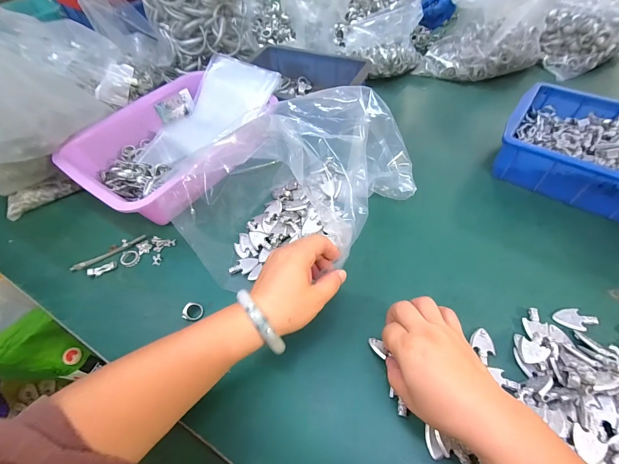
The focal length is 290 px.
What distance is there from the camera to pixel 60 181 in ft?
1.572

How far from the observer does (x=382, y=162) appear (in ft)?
1.473

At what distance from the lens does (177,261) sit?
407 millimetres

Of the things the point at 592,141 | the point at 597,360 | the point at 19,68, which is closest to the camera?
the point at 597,360

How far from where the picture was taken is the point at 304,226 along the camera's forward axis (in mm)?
408

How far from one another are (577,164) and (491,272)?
18.3cm

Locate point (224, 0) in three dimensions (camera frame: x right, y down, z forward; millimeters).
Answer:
(-167, -451, 572)

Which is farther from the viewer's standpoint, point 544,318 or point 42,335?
point 42,335

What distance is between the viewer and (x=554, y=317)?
0.330 m

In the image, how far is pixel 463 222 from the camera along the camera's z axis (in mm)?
417

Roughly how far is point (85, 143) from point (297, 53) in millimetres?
432

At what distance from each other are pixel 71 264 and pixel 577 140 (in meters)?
0.737

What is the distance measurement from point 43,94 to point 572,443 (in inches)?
28.11

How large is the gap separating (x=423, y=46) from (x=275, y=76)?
0.436m

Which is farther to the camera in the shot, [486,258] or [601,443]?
[486,258]

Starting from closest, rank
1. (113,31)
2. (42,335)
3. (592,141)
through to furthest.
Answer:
(592,141) → (42,335) → (113,31)

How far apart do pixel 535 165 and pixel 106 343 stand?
1.987 ft

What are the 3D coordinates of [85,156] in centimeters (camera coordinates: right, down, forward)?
(-35.6, -11.9, 46.6)

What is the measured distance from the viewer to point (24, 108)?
1.249 ft

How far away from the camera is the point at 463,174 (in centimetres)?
47.4

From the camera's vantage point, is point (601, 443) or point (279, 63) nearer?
point (601, 443)

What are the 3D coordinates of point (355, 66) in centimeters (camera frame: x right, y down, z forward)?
(9.1, -32.7, 57.8)

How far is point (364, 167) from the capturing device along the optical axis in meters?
0.430
